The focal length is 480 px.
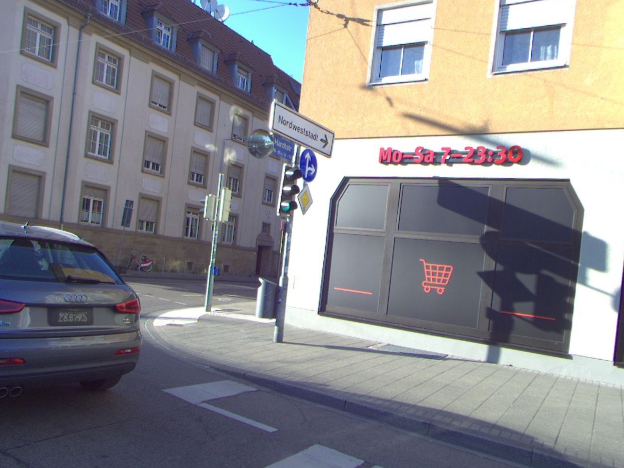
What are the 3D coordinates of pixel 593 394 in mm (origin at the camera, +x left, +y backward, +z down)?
(-4160, -6790, 2276)

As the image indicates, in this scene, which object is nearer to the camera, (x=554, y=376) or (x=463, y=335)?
(x=554, y=376)

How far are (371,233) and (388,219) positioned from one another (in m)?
0.46

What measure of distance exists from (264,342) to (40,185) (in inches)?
737

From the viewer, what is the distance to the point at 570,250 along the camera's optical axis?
318 inches

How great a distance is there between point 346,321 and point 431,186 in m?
3.19

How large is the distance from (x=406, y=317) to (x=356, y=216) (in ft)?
7.62

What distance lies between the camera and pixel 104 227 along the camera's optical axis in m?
25.4

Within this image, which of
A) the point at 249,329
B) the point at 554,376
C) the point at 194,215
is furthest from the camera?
the point at 194,215

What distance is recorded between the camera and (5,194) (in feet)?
70.6

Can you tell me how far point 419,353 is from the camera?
350 inches

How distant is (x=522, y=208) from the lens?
8573 mm

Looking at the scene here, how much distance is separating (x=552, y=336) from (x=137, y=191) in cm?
2372

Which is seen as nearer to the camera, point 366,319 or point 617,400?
point 617,400

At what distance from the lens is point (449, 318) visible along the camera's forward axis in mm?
9026

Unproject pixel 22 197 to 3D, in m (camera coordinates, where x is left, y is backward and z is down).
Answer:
(13.08, -22.29, -1.56)

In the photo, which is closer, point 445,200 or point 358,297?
point 445,200

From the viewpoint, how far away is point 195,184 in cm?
3071

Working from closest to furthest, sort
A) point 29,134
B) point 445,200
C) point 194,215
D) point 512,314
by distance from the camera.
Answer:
1. point 512,314
2. point 445,200
3. point 29,134
4. point 194,215

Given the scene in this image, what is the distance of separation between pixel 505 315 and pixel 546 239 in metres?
1.48

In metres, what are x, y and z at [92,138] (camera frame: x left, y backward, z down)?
(11.12, -25.19, -4.64)

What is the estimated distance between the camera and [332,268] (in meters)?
10.5

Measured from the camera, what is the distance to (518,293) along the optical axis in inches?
332
